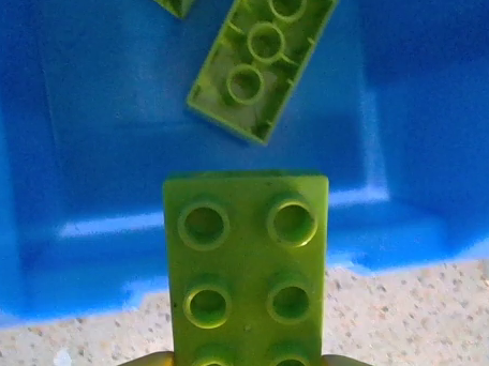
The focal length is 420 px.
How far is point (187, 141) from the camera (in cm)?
16.6
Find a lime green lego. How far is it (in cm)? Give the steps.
Pixel: (246, 232)
Edges: (172, 316), (321, 311)
Apparent size = √((321 − 172)² + (316 − 311)²) = 149 px
True size ≈ 3.0 cm
Distance from the camera = focal length × true size / apparent size = 420 × 3.0 / 149 = 8.5 cm
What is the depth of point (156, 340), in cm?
18.0
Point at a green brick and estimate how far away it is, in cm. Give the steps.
Pixel: (281, 10)
Edges: (224, 23), (306, 63)
Apparent size = √((306 − 224)² + (63 − 23)²) = 91 px
True size ≈ 3.2 cm
Distance from the camera = focal length × true size / apparent size = 420 × 3.2 / 91 = 14.8 cm
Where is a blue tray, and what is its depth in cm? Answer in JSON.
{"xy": [436, 106], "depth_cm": 12.7}
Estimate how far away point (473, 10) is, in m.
0.107
